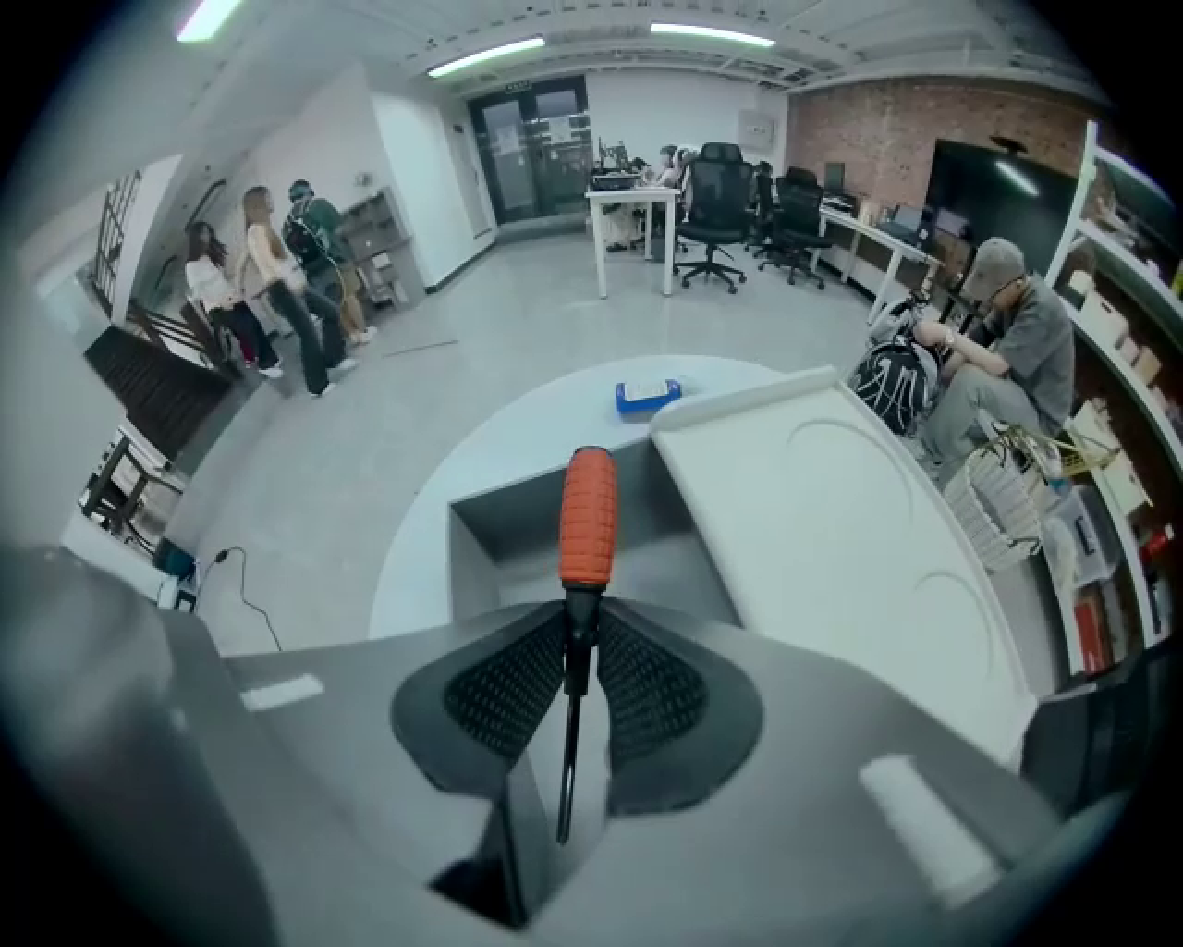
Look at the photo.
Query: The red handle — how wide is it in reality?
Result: 24 millimeters
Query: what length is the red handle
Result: 60 millimeters
